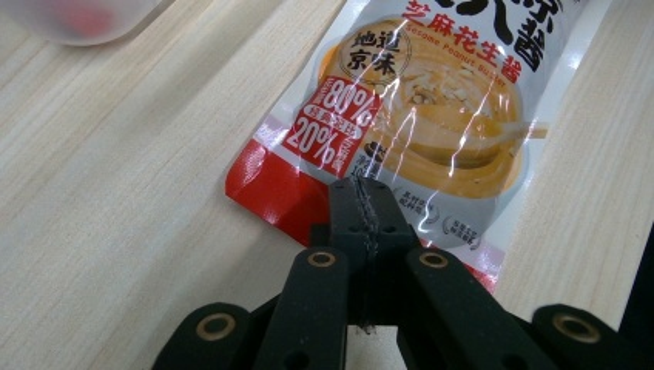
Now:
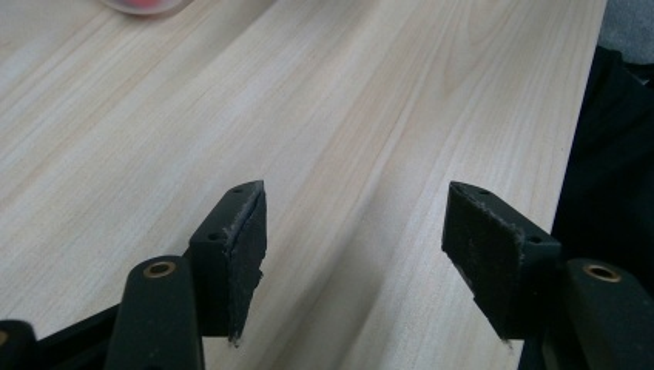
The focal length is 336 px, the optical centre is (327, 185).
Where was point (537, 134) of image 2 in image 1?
[607, 216]
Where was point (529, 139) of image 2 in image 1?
[596, 223]
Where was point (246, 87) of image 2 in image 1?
[224, 149]
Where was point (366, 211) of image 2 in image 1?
hidden
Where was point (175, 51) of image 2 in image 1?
[131, 96]
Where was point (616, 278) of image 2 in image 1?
on the gripper
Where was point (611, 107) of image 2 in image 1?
out of view
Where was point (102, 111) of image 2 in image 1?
[32, 189]
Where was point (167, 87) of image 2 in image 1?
[119, 151]
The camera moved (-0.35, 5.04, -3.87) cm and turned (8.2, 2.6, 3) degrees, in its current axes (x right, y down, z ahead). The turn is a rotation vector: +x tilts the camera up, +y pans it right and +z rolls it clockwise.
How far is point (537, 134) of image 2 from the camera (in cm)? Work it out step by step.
Same point in image 1: (607, 216)
Lens distortion: small
With the camera's turn undone = (607, 216) rotated by (-8.2, -2.6, -3) degrees = (590, 249)
Disparity in y = 249 - 134 = 115 px
Pixels from centre = 249 - 185 = 64 px
Depth = (focal length * move down - pixels from centre * move ahead) / disparity = (336 * 5.04 - 64 * (-3.87)) / 115 = (1693.44 - (-247.68)) / 115 = 1941.12 / 115 = 16.9 cm
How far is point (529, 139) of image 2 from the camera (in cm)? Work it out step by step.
Same point in image 1: (596, 223)
Lens distortion: small
With the camera's turn undone = (596, 223) rotated by (-8.2, -2.6, -3) degrees = (581, 257)
Disparity in y = 257 - 139 = 118 px
Pixels from centre = 257 - 185 = 72 px
Depth = (focal length * move down - pixels from centre * move ahead) / disparity = (336 * 5.04 - 72 * (-3.87)) / 118 = (1693.44 - (-278.64)) / 118 = 1972.08 / 118 = 16.7 cm
